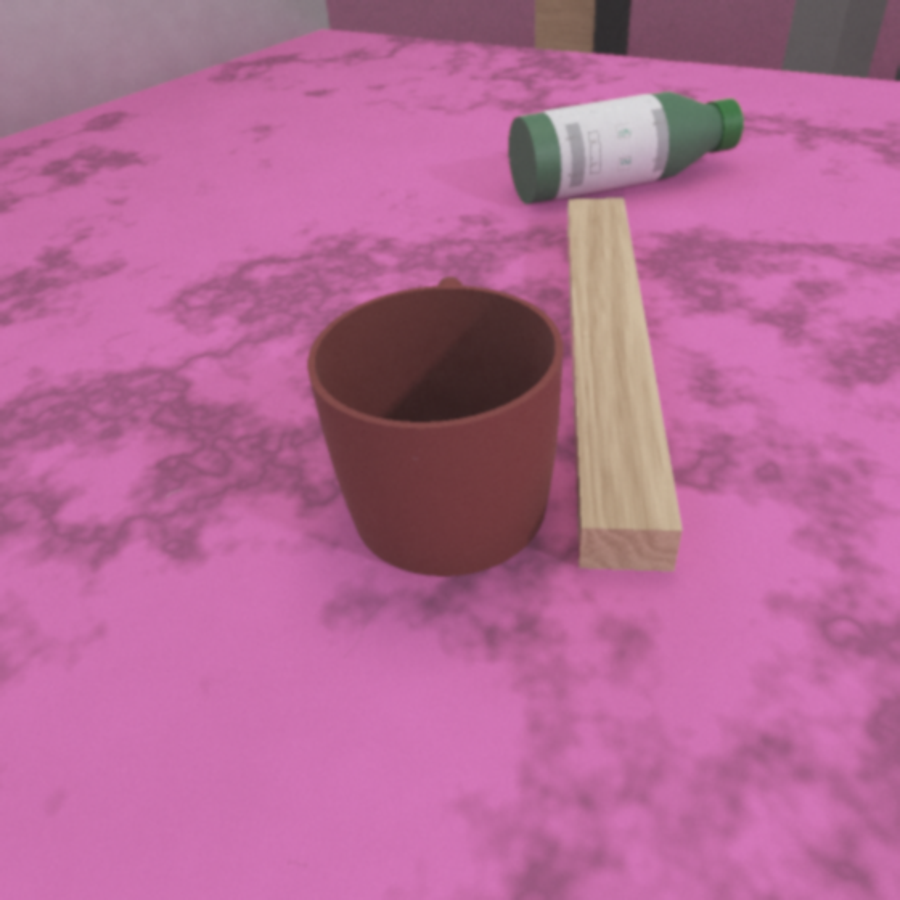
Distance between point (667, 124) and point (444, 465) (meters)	0.321 m
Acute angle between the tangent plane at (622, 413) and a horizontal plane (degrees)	0°
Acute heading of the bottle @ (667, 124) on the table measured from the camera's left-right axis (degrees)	16°
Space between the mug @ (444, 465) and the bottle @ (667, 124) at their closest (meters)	0.167 m
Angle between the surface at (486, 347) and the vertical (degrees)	2°
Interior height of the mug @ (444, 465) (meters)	0.056 m
